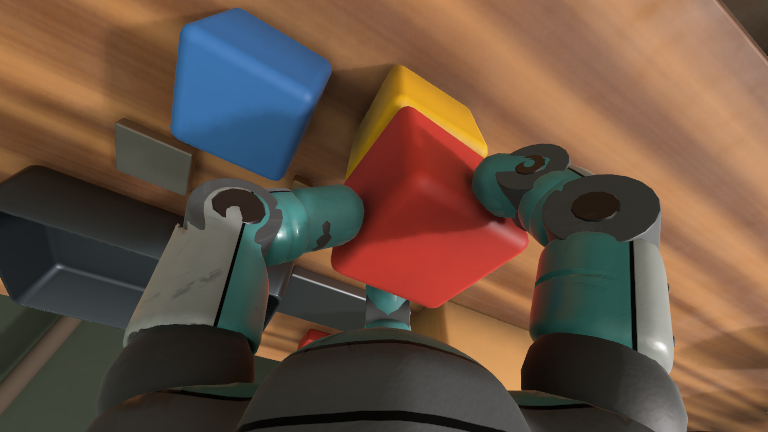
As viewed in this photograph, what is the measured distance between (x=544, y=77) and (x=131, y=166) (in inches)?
11.65

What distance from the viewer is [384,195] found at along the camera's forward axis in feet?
0.333

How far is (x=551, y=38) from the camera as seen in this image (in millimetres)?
169

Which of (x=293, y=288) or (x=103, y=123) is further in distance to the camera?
(x=293, y=288)

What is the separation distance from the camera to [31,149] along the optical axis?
227mm

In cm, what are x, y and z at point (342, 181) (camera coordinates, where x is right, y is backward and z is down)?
(-3.4, -23.9, -2.8)

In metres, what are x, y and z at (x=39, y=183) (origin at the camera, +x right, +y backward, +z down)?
(-0.260, -0.223, -0.025)

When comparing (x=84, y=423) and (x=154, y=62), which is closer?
(x=154, y=62)

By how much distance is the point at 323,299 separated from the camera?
32.8 centimetres

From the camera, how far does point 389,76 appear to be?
170mm

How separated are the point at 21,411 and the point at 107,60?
2.271 m

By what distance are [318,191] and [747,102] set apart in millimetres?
279

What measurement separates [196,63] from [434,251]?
12.8 centimetres

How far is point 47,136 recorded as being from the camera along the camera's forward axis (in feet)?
0.718

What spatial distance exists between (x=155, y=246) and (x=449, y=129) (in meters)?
0.242

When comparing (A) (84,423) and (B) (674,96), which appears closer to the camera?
(B) (674,96)

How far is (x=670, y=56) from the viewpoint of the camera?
17.4 cm

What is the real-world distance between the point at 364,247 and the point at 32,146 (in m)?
0.291

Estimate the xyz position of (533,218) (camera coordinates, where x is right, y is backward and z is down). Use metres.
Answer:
(0.042, -0.083, 0.001)

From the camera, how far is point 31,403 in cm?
146.4

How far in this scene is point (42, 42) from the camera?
0.177m

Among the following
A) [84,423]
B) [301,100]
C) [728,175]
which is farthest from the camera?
[84,423]

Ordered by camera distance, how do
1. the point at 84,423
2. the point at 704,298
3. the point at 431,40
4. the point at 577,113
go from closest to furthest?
1. the point at 431,40
2. the point at 577,113
3. the point at 704,298
4. the point at 84,423
